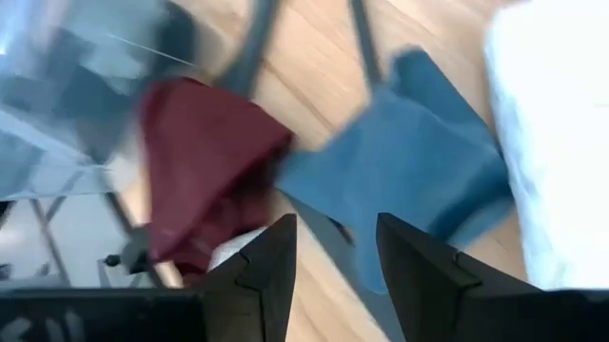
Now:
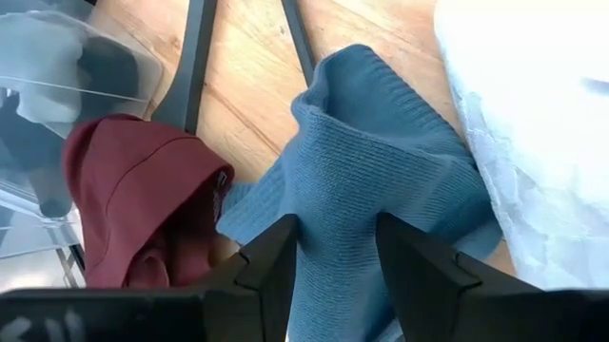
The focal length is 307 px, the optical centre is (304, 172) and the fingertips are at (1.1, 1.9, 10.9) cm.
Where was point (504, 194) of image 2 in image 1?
[525, 174]
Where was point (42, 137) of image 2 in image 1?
[101, 89]
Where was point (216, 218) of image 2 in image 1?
[270, 177]
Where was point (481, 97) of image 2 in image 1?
[518, 101]
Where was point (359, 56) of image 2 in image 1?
[419, 57]
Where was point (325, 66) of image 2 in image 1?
[397, 63]
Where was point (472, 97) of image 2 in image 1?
[510, 101]
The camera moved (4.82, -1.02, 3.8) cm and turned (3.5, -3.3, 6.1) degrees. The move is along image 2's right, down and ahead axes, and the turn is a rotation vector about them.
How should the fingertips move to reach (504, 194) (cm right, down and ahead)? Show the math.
Match in image 1: (525, 174)
Lens distortion: small
Without the rotation = (525, 174) rotated by (-3.5, 3.3, -6.1) degrees = (553, 168)
Disparity in x = 553 - 504 = 49 px
Pixels from centre = 553 - 304 = 249 px
Depth = (focal length · move right - pixels from centre · move ahead) / disparity = (307 · 4.82 - 249 · 3.8) / 49 = (1479.74 - 946.2) / 49 = 533.54 / 49 = 10.9 cm
Right of the camera = (x - centre x) · depth / focal length = (504 - 304) · 10.9 / 307 = 7.1 cm
Down from the camera = (y - centre y) · depth / focal length = (194 - 172) · 10.9 / 307 = 0.8 cm
From the fingertips = (right, down, depth) - fingertips = (7.1, 0.8, 10.9) - (1.1, 1.9, 10.9) = (6.0, -1.1, 0.0) cm
Would closing now pinch that exact spot? no
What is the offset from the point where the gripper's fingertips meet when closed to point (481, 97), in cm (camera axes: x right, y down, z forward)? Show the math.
Match in image 1: (518, 101)
Lens distortion: small
Without the rotation = (518, 101) rotated by (-3.5, 3.3, -6.1) degrees = (534, 94)
Disparity in x = 534 - 481 = 53 px
Pixels from centre = 534 - 304 = 230 px
Depth = (focal length · move right - pixels from centre · move ahead) / disparity = (307 · 4.82 - 230 · 3.8) / 53 = (1479.74 - 874) / 53 = 605.74 / 53 = 11.4 cm
Right of the camera = (x - centre x) · depth / focal length = (481 - 304) · 11.4 / 307 = 6.6 cm
Down from the camera = (y - centre y) · depth / focal length = (97 - 172) · 11.4 / 307 = -2.8 cm
From the fingertips = (right, down, depth) - fingertips = (6.6, -2.8, 11.4) - (1.1, 1.9, 10.9) = (5.5, -4.7, 0.5) cm
Would closing now pinch that exact spot? no
